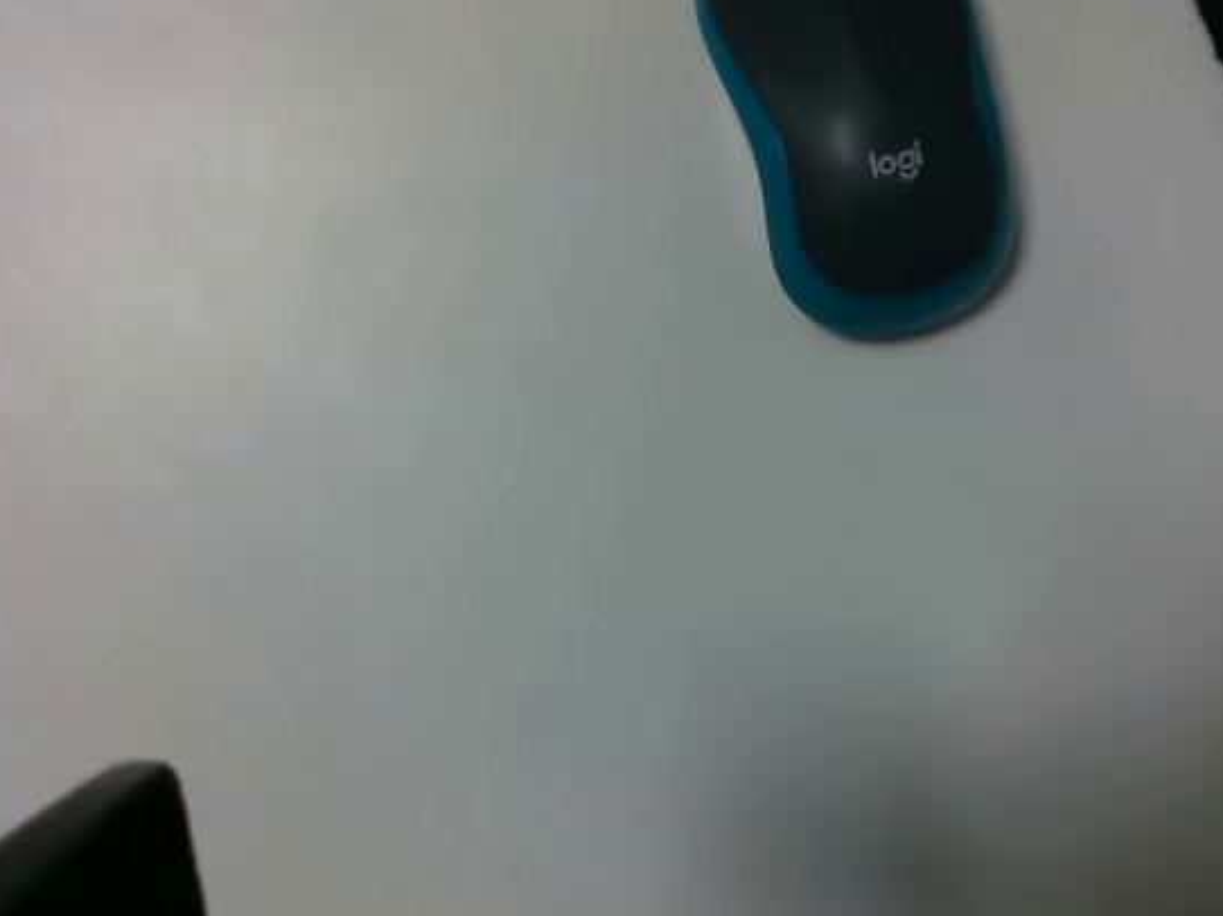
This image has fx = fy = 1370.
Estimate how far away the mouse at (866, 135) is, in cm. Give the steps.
Physical size: about 5.2 cm
Endpoints: (757, 160), (997, 107)
Size in the image = sqrt((997 - 757)^2 + (160 - 107)^2) = 246 px
Distance = focal length * physical size / size in the image = 1370 * 5.2 / 246 = 29.0 cm
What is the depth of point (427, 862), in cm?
32.7
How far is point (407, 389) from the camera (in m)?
0.323
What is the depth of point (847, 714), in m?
0.330
